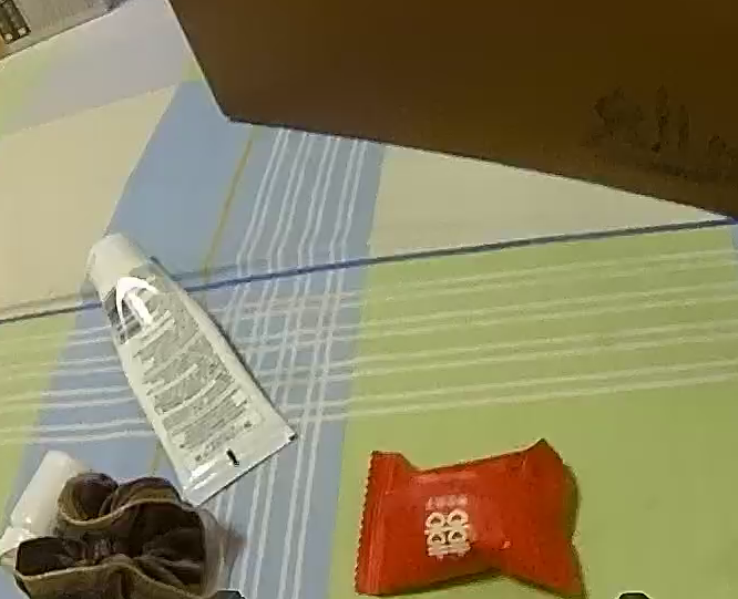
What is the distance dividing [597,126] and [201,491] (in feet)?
0.664

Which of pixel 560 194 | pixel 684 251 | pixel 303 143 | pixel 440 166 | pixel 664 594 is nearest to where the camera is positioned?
pixel 664 594

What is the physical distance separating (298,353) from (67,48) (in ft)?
1.314

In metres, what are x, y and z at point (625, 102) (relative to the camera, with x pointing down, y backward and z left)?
(-0.075, -0.293, -0.093)

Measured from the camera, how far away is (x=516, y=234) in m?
0.330

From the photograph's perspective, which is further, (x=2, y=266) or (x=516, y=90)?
(x=2, y=266)

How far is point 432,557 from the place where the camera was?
0.230 metres

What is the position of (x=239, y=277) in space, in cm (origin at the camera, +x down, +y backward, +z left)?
(-1.0, -36.0, 5.6)

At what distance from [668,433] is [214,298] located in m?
0.197

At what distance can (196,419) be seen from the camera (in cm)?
30.5

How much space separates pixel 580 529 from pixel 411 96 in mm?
201

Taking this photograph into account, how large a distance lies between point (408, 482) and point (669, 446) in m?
0.084

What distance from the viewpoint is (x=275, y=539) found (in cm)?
26.8

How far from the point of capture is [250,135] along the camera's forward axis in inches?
16.93

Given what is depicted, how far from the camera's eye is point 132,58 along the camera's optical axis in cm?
54.0

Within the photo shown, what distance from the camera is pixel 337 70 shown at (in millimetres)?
367

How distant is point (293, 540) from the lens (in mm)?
266

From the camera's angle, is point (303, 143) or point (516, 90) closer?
point (516, 90)

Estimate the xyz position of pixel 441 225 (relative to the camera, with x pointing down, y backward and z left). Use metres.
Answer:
(-0.031, -0.345, -0.030)

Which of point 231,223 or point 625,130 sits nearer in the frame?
point 625,130

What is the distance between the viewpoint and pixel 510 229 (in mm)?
333

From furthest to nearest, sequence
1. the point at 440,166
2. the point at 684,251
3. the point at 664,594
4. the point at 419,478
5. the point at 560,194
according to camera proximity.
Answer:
the point at 440,166, the point at 560,194, the point at 684,251, the point at 419,478, the point at 664,594

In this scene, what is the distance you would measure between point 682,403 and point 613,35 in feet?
0.424
